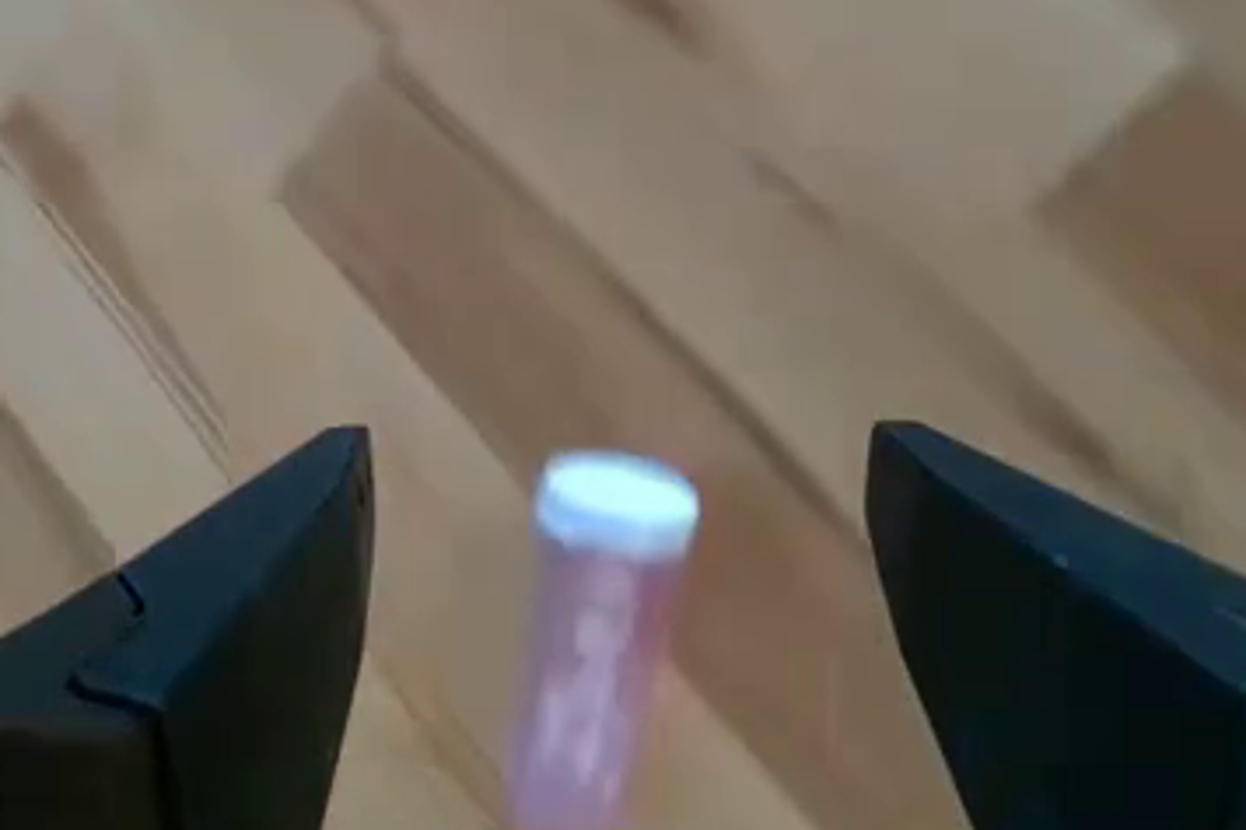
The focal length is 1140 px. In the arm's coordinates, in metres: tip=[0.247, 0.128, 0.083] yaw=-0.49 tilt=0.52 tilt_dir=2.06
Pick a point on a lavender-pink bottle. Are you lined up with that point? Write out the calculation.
Lavender-pink bottle: pixel (621, 506)
Spot straight below the gripper: (830, 344)
Gap right in the image ≈ -0.034 m
Gap up in the image ≈ -0.030 m
Image right, in the arm's axes = (cos(yaw), sin(yaw)) = (cos(-0.49), sin(-0.49)) = (0.882, -0.471)
Image up, in the arm's axes = (-sin(yaw), cos(yaw)) = (0.471, 0.882)
Move = gap right × image right + gap up × image up = -0.034 × (0.882, -0.471) + (-0.030) × (0.471, 0.882) = (-0.044, -0.010) m
Goal = tip + move = (0.247, 0.128) + (-0.044, -0.010) = (0.203, 0.118) m
Length of the move = √((-0.044)² + (-0.010)²) = 0.045 m
Lined up (within 0.02 m)? 0.045 ≥ 0.02, so no
